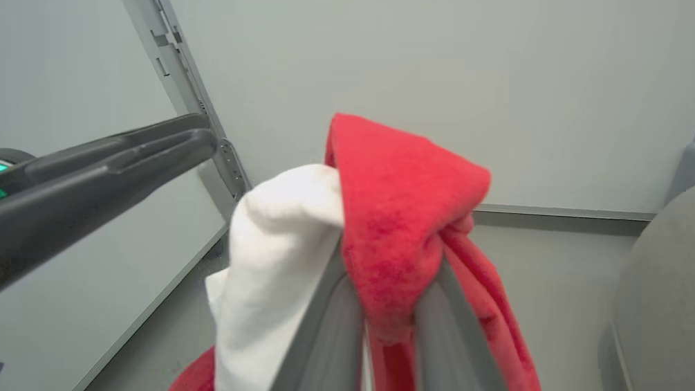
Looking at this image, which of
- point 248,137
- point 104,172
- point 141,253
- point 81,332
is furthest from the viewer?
point 248,137

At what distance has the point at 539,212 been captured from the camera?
0.67 meters

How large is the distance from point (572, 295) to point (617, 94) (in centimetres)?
34.9

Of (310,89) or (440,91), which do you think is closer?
(440,91)

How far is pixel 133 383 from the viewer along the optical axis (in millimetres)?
645

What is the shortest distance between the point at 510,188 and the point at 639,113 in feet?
0.81

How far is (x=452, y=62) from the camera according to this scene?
551 millimetres

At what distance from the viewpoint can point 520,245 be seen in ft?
2.27

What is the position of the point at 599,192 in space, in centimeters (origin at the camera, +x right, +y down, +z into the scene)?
(47.1, -0.5, 59.5)

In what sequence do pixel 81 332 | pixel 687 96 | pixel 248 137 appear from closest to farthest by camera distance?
1. pixel 687 96
2. pixel 81 332
3. pixel 248 137

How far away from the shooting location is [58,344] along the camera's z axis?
54.3cm

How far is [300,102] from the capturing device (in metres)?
0.71

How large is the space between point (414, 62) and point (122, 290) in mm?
649

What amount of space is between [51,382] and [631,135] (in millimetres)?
991

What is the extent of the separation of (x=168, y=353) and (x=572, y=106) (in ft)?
2.80

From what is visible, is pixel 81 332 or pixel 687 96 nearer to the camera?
pixel 687 96

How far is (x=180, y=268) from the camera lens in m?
0.73

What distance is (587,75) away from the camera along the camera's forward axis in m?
0.49

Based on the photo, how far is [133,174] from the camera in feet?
0.41

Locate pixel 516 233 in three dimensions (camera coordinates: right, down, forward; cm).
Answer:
(37.0, 8.4, 71.9)

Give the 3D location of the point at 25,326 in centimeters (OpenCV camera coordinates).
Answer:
(-45.1, 18.4, 50.3)

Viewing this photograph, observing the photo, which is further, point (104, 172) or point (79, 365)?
point (79, 365)

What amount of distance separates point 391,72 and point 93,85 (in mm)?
485
